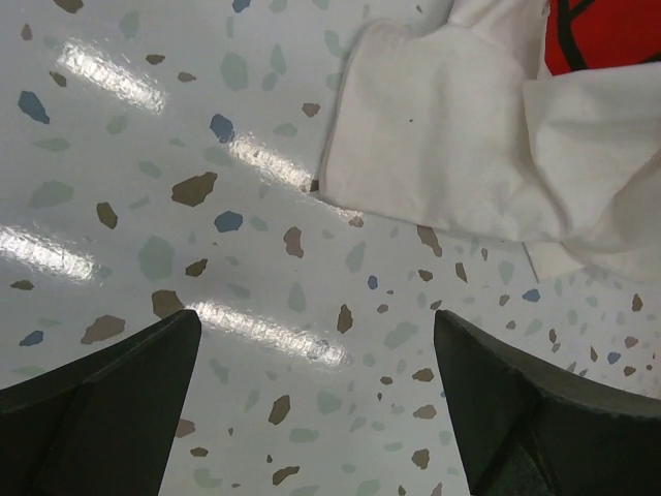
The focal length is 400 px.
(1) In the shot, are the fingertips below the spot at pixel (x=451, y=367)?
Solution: No.
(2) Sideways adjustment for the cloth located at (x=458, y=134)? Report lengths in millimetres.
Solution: About 84 mm to the right.
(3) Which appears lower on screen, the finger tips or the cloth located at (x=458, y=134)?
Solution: The finger tips are lower in the frame.
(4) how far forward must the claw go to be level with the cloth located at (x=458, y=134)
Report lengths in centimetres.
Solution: Roughly 13.8 cm ahead of the tips.
